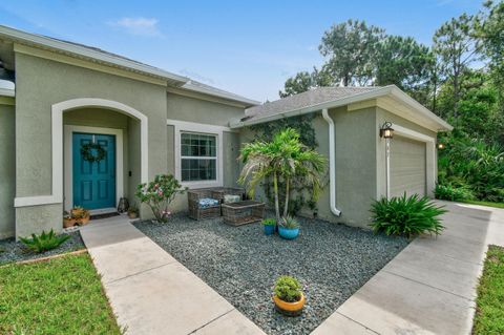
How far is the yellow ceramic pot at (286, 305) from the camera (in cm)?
234.5
